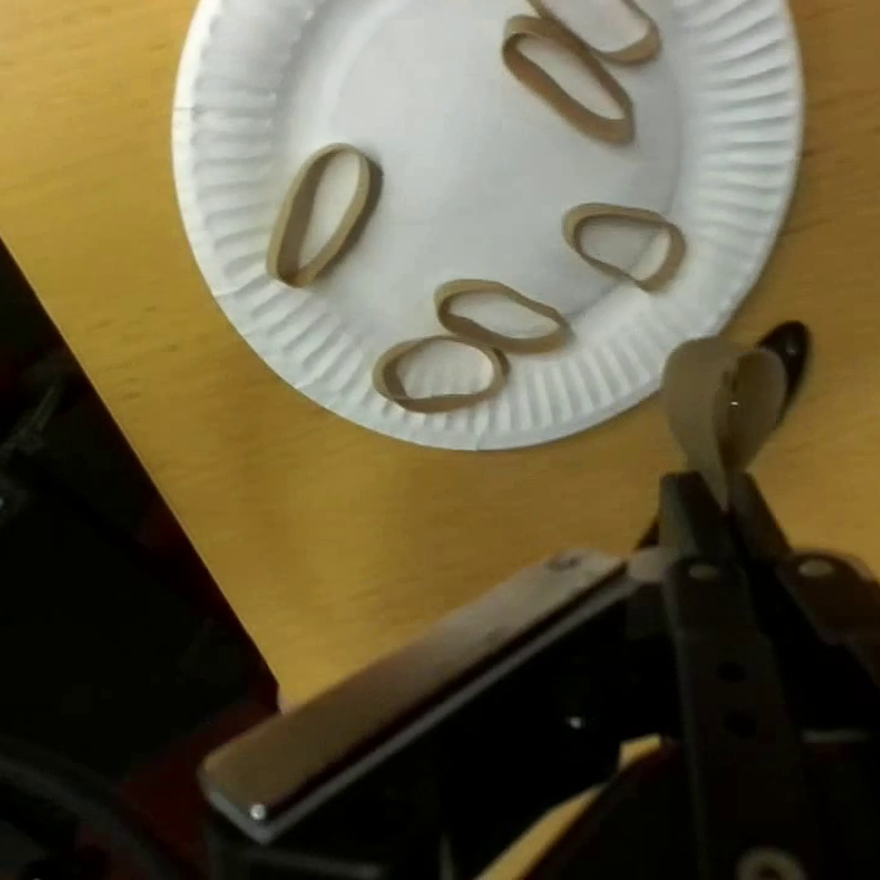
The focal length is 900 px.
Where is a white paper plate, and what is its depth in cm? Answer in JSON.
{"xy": [373, 75], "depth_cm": 30.7}
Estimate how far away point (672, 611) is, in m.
0.12
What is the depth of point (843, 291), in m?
0.41
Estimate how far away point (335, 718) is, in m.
0.10
